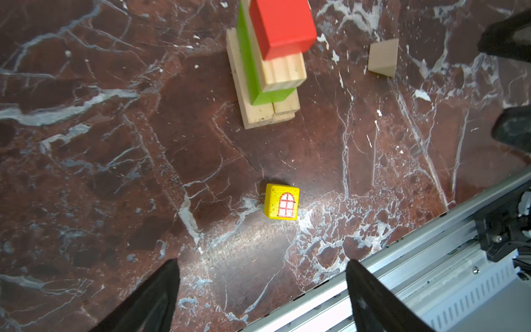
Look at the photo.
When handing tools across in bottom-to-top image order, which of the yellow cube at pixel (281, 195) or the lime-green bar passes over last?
The lime-green bar.

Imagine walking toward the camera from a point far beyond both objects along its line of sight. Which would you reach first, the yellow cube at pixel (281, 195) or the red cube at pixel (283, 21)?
The yellow cube.

